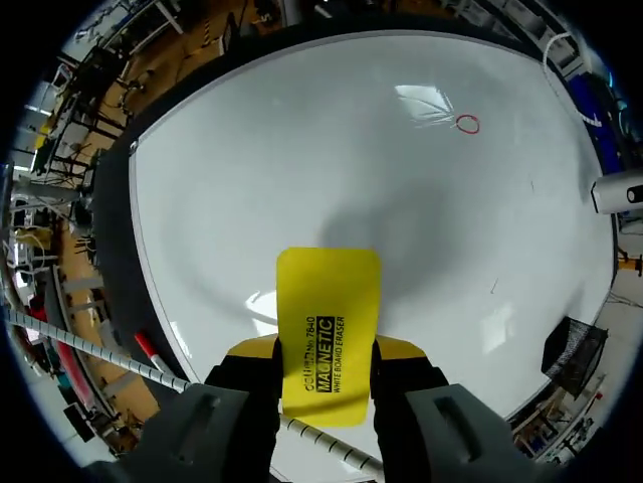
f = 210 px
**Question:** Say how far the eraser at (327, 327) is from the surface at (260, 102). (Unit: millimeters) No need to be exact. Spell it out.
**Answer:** two hundred millimetres

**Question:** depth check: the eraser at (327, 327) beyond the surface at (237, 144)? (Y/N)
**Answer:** N

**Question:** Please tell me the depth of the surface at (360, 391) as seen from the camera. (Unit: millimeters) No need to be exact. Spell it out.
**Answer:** eighty-six millimetres

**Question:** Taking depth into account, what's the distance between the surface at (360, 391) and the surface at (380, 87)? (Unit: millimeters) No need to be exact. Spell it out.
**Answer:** two hundred thirty-six millimetres

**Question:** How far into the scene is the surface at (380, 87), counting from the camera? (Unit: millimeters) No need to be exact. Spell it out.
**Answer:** one hundred fifty-five millimetres

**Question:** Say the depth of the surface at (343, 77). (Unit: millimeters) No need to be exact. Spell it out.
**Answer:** one hundred fifty-seven millimetres

